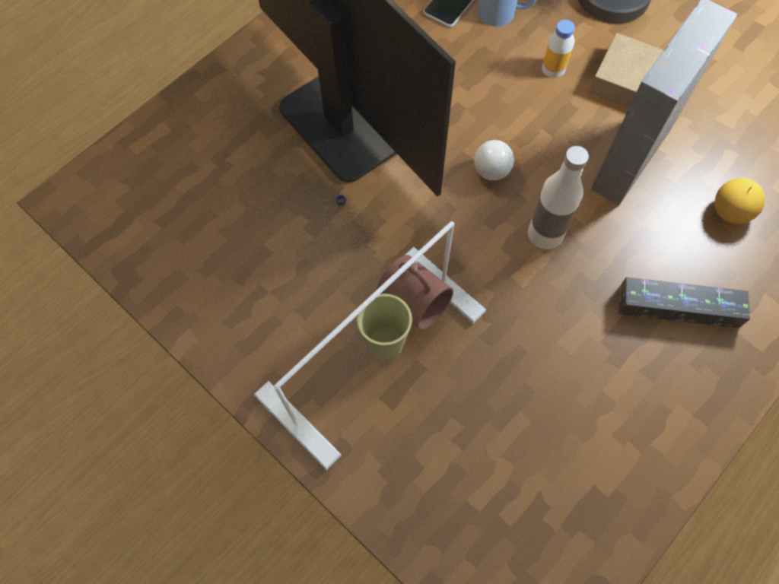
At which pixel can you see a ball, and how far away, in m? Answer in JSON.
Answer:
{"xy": [494, 160], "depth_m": 1.210}

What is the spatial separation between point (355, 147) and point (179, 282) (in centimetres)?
38.1

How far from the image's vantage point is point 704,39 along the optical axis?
1027 millimetres

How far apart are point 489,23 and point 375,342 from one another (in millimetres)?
769

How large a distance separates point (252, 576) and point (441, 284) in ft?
3.850

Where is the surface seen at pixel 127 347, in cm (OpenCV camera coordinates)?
(-75.6, 16.1, 210.7)

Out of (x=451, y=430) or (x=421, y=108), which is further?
(x=451, y=430)

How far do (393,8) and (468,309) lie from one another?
1.539 feet

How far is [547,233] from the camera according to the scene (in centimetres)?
116.6

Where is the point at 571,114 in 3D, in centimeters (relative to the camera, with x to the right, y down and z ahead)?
(32.9, -32.1, 132.0)

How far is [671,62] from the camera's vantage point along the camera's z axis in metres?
1.011

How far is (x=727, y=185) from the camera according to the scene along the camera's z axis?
1194 mm

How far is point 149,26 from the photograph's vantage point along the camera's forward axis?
2.580 meters

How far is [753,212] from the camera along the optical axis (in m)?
1.178

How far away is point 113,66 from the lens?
251.1cm

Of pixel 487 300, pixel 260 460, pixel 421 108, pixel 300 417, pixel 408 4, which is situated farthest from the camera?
pixel 260 460

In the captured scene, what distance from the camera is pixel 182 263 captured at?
1208mm

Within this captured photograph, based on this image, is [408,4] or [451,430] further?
[408,4]
